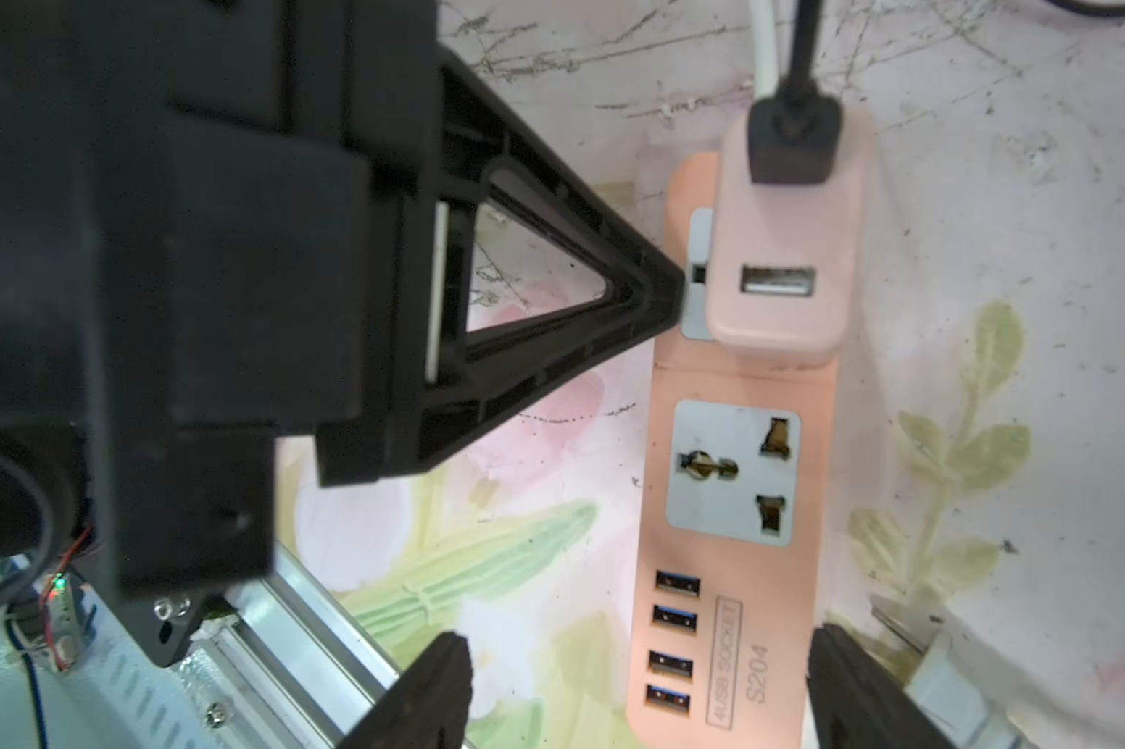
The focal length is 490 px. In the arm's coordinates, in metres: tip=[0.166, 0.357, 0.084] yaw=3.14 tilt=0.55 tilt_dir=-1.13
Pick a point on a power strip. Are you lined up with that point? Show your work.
Power strip: pixel (728, 629)
Where the gripper would land: (676, 573)
Gap right in the image ~ 0.014 m
Gap up in the image ~ -0.013 m
Image right, in the arm's axes = (cos(yaw), sin(yaw)) = (cos(3.14), sin(3.14)) = (-1.000, 0.002)
Image up, in the arm's axes = (-sin(yaw), cos(yaw)) = (-0.002, -1.000)
Move = gap right * image right + gap up * image up = 0.014 * (-1.000, 0.002) + (-0.013) * (-0.002, -1.000) = (-0.014, 0.013) m
Target = tip + move = (0.166, 0.357) + (-0.014, 0.013) = (0.152, 0.370) m
Length of the move = sqrt((-0.014)**2 + 0.013**2) = 0.019 m
Lined up (within 0.02 m)? 0.019 < 0.02, so yes
